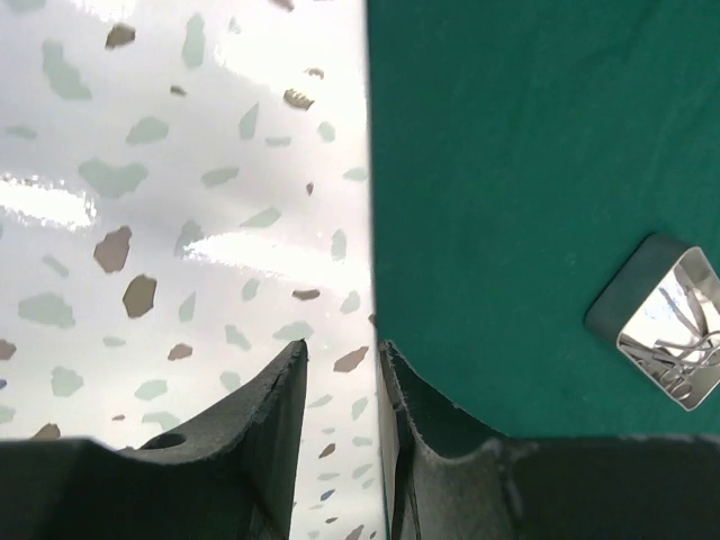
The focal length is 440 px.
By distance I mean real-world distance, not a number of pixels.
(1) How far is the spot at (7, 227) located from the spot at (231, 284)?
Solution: About 3.3 in
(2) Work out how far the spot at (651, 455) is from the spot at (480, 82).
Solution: About 8.2 in
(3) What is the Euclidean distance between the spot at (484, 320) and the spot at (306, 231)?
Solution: About 5.4 in
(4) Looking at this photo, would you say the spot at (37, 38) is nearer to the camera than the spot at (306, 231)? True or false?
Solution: True
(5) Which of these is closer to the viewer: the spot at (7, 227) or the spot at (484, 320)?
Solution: The spot at (7, 227)
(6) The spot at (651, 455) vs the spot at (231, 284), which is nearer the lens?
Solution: The spot at (651, 455)
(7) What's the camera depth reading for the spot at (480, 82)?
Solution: About 8.2 in
